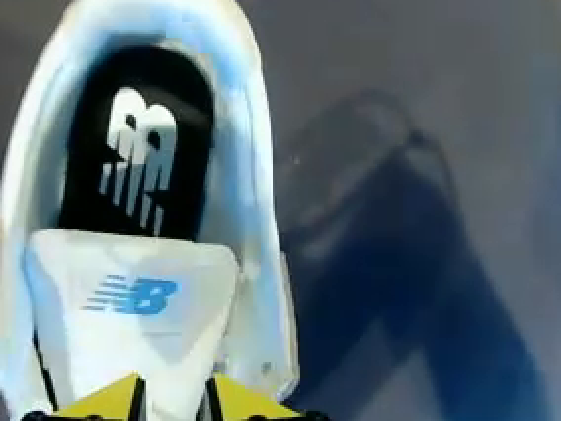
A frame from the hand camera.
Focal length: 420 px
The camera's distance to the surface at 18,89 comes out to 17.3cm.
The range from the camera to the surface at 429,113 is 25.9cm.
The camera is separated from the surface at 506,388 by 32.3cm.
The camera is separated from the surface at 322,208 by 23.6cm.
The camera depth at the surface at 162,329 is 11.4cm.
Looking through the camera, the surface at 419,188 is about 26.0cm away.
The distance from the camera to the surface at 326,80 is 23.1cm.
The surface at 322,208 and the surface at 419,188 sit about 7.2cm from each other.
